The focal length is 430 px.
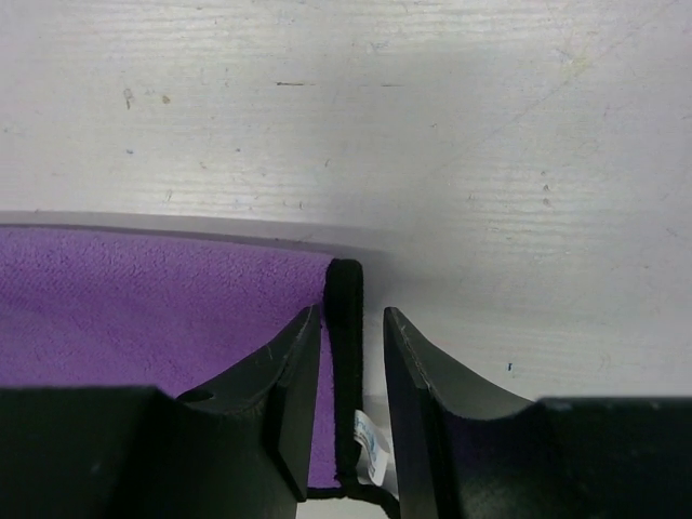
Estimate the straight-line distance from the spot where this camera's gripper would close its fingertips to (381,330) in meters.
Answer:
0.037

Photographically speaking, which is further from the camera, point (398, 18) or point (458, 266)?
point (458, 266)

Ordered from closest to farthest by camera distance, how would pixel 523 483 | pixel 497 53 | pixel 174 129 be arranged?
pixel 523 483 → pixel 497 53 → pixel 174 129

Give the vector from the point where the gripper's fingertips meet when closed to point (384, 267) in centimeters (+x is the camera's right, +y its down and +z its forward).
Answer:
(1.3, -1.7, 2.1)

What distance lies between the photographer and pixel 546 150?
0.471 feet

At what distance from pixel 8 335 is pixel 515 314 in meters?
0.233

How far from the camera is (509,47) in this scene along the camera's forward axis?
13.3 centimetres

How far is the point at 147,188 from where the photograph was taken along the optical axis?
0.172 metres

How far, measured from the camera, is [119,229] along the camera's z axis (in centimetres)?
18.3

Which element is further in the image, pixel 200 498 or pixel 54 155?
pixel 54 155

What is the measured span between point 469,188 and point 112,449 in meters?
0.141

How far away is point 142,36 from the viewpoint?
0.486 feet

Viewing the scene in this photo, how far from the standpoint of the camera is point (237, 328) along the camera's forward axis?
17.1cm

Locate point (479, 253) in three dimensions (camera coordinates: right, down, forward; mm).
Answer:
(48, -5, 162)

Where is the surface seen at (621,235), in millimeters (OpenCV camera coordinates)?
(96, -11, 151)

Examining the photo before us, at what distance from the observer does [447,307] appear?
174mm

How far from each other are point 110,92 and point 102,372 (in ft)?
0.431

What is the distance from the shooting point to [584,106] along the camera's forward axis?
0.136 m

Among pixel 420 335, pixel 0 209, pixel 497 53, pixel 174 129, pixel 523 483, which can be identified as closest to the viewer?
pixel 523 483

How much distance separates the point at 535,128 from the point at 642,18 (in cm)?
4.0

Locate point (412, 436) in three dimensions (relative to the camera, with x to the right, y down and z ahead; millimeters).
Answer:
(10, 31, 77)

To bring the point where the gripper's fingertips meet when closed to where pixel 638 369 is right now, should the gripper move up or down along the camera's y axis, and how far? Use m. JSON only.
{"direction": "down", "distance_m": 0.024}

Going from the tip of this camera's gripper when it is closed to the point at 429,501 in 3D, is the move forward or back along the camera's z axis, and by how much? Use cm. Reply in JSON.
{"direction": "back", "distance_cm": 7.9}

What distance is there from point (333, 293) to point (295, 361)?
6.0 centimetres

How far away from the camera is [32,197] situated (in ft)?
0.598

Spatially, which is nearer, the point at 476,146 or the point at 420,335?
the point at 420,335

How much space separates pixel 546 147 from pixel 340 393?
0.403 feet
